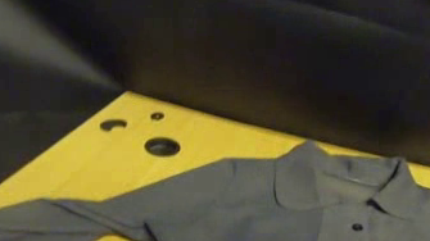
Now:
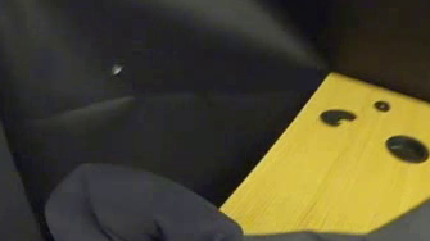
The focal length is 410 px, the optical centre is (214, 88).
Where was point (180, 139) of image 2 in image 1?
[13, 148]
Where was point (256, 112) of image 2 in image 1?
[67, 125]
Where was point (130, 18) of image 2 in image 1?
out of view
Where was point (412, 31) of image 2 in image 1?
[161, 55]
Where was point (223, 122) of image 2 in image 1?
[44, 134]
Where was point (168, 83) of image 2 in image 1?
out of view
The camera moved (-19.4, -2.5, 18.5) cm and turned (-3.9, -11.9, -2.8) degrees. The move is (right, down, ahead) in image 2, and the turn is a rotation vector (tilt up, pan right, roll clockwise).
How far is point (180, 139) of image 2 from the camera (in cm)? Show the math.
Same point in image 1: (13, 148)
Lens distortion: too large to triangulate
Depth ≈ 64.5 cm
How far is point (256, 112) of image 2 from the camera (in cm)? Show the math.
Same point in image 1: (67, 125)
Lens distortion: too large to triangulate
Depth ≈ 64.1 cm
